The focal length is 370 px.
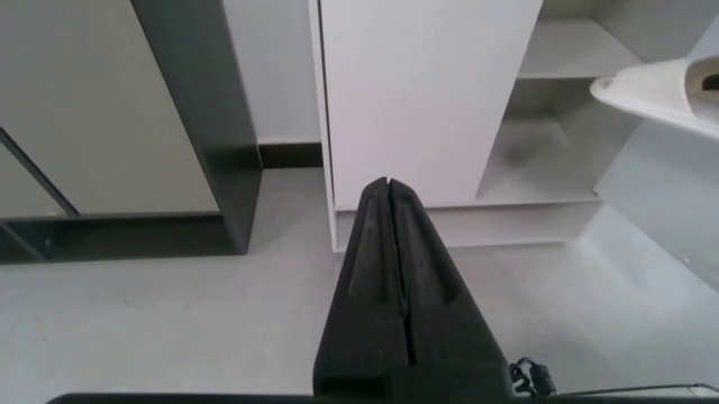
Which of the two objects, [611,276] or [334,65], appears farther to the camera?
[611,276]

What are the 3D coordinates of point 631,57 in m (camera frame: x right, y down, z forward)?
(0.354, -0.194, 0.471)

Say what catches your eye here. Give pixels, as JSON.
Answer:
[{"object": "slippers", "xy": [663, 91]}]

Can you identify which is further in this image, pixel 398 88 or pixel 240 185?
pixel 240 185

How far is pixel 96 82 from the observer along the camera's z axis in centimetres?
38.7

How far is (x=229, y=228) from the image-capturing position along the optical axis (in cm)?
56.4

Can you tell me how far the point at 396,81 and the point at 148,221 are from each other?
1.572ft

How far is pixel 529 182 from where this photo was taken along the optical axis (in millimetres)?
573

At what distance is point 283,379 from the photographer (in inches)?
19.81

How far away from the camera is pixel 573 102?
61.3 centimetres

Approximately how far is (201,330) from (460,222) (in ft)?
1.448

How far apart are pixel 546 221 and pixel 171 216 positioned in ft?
1.970

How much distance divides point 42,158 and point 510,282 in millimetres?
680

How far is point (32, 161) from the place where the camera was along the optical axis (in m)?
0.452

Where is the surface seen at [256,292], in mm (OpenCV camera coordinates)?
(-162, 136, 585)

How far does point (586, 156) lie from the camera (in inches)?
22.73

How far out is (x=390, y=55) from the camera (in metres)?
0.391
